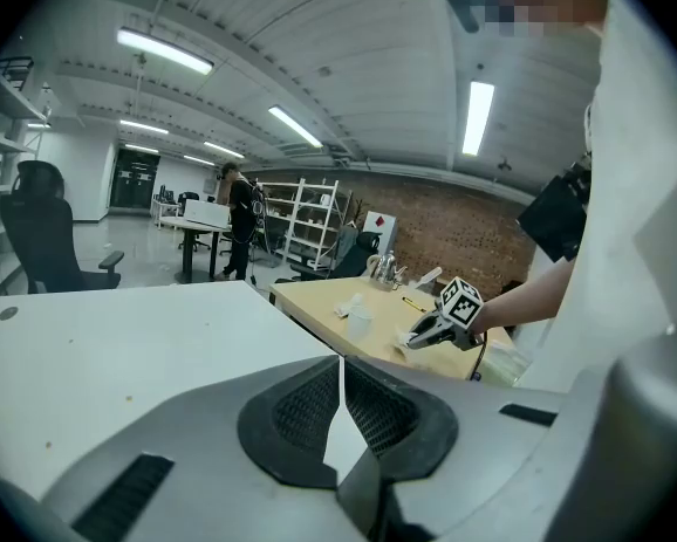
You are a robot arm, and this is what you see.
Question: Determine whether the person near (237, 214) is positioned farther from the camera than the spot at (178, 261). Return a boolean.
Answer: False

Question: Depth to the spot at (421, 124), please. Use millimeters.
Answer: Approximately 2024 millimeters.

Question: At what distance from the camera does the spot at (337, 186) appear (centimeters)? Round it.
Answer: Maybe 362 centimeters.

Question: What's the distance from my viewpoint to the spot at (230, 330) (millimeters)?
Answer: Approximately 336 millimeters.

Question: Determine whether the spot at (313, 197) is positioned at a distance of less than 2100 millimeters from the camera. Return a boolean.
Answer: False

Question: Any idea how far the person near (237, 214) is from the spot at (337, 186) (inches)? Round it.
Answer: They're about 95 inches apart.

